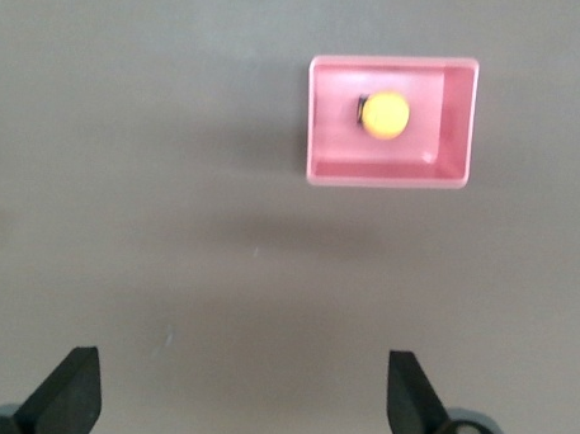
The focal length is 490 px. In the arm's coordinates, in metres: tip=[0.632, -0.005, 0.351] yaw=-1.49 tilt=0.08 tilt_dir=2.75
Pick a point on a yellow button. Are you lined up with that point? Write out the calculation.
Yellow button: at (383, 112)
Where the gripper would land: (279, 179)
Gap right in the picture ≈ 0.092 m
Gap up in the picture ≈ 0.072 m
Picture right, in the arm's axes = (cos(yaw), sin(yaw)) = (cos(-1.49), sin(-1.49)) = (0.081, -0.997)
Picture up, in the arm's axes = (-sin(yaw), cos(yaw)) = (0.997, 0.081)
Move = gap right × picture right + gap up × picture up = 0.092 × (0.081, -0.997) + 0.072 × (0.997, 0.081) = (0.079, -0.086) m
Target = tip + move = (0.632, -0.005) + (0.079, -0.086) = (0.711, -0.091) m
Length of the move = √(0.079² + (-0.086)²) = 0.117 m
Lined up (within 0.02 m)? 0.117 ≥ 0.02, so no
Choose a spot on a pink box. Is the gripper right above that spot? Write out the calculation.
Pink box: at (428, 156)
Where the gripper would land: (279, 179)
Gap right in the picture ≈ 0.154 m
Gap up in the picture ≈ 0.024 m
Picture right, in the arm's axes = (cos(yaw), sin(yaw)) = (cos(-1.49), sin(-1.49)) = (0.081, -0.997)
Picture up, in the arm's axes = (-sin(yaw), cos(yaw)) = (0.997, 0.081)
Move = gap right × picture right + gap up × picture up = 0.154 × (0.081, -0.997) + 0.024 × (0.997, 0.081) = (0.036, -0.152) m
Target = tip + move = (0.632, -0.005) + (0.036, -0.152) = (0.668, -0.157) m
Length of the move = √(0.036² + (-0.152)²) = 0.156 m
Lined up (within 0.02 m)? 0.156 ≥ 0.02, so no
